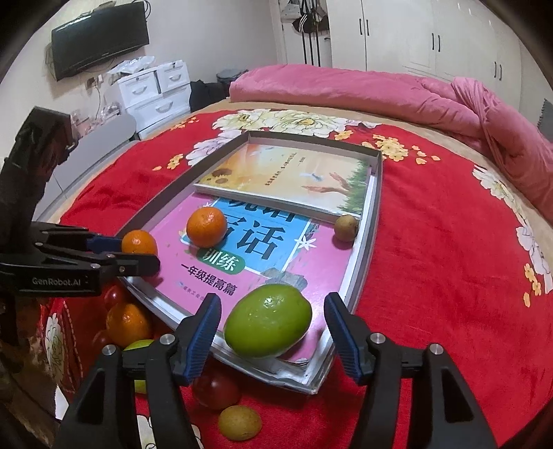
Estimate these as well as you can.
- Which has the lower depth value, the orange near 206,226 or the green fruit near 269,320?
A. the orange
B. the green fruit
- B
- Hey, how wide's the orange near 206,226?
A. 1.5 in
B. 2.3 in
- A
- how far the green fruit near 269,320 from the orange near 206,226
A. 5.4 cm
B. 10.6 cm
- B
